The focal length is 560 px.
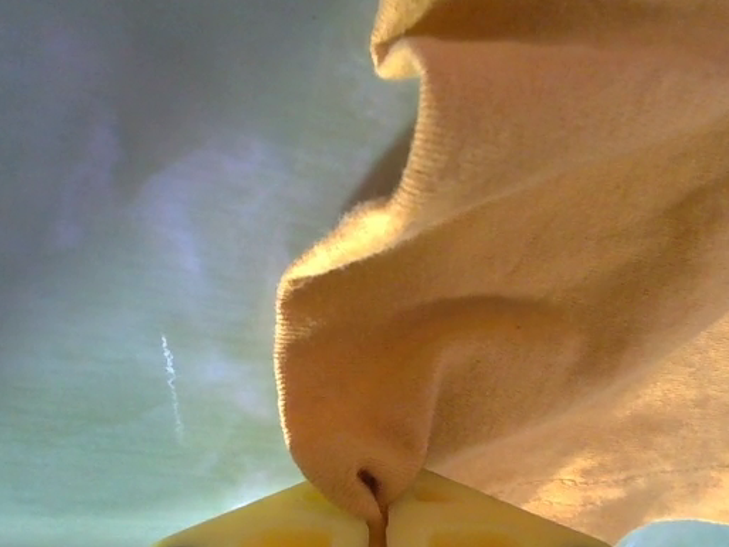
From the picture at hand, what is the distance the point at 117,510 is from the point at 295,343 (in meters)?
0.04

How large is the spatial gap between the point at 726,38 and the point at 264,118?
0.07m

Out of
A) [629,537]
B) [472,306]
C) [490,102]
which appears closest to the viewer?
[490,102]

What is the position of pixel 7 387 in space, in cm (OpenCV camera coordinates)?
(-4.8, 1.6, 7.5)

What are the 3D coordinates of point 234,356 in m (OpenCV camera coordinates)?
(-0.019, 0.012, 0.083)

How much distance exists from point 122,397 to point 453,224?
0.05m

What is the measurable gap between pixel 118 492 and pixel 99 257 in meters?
0.04

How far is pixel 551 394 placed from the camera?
0.10 metres

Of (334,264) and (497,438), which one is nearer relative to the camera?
(334,264)

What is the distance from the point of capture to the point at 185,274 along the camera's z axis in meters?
0.07

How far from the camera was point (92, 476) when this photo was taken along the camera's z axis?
8.6cm

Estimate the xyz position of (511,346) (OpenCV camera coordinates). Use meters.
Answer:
(0.024, 0.012, 0.092)

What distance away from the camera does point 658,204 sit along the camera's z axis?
0.09 m

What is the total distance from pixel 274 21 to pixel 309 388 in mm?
49

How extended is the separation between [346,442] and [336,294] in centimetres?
2.2

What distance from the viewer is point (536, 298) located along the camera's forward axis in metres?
0.09

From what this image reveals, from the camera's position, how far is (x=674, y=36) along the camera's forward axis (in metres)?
0.08

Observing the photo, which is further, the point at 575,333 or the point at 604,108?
the point at 575,333

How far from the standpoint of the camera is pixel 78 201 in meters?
0.07

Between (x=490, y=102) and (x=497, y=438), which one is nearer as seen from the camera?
(x=490, y=102)

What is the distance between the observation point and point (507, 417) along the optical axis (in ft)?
0.32

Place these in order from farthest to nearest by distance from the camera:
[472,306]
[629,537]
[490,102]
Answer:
[629,537] > [472,306] > [490,102]

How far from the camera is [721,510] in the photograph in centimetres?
14.0
